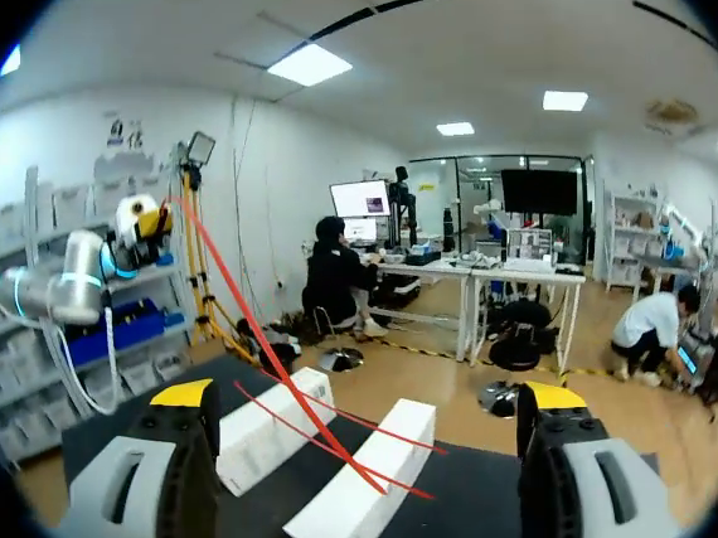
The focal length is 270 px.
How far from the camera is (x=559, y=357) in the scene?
5.082ft

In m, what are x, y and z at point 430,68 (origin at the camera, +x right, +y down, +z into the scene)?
(0.693, -2.029, 2.049)

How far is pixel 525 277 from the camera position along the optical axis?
4.764 feet

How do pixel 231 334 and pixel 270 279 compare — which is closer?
pixel 231 334

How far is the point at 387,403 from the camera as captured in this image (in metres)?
1.54

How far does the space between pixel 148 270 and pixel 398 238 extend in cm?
273.9

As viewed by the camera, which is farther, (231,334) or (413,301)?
(413,301)

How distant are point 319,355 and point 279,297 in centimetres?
106.3

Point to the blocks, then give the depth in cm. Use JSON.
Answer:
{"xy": [363, 493], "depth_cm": 22.0}

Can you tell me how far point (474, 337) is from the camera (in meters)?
1.76

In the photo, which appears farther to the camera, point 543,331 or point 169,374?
point 543,331

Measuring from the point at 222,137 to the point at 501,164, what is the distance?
17.517 feet

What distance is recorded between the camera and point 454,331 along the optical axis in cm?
240.6

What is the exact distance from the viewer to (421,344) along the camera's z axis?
7.396 feet

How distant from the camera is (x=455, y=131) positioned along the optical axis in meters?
4.05

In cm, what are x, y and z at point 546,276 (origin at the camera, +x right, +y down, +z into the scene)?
(118.8, 4.6, 138.7)

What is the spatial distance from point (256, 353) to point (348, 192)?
1722 mm

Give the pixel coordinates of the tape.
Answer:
(291, 387)

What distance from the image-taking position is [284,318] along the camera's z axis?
9.081 feet
